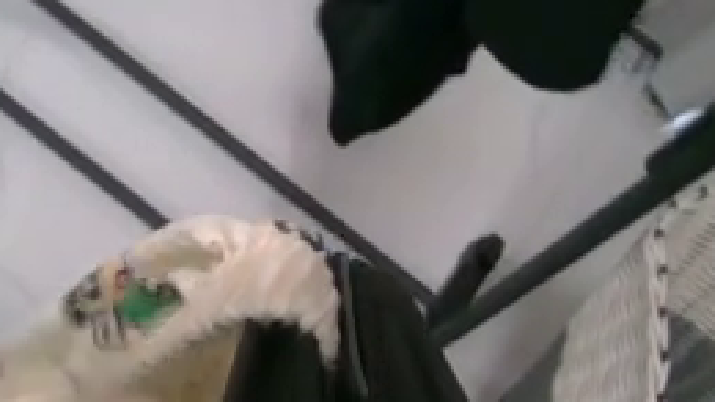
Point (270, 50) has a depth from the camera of 1176 millimetres.
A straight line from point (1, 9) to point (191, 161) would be 288 millimetres long.
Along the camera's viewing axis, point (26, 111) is 997 millimetres out.
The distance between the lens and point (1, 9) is 1048 millimetres.
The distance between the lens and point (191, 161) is 1055 millimetres.
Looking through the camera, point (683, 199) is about 704 millimetres away.
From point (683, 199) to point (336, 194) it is 491 millimetres.
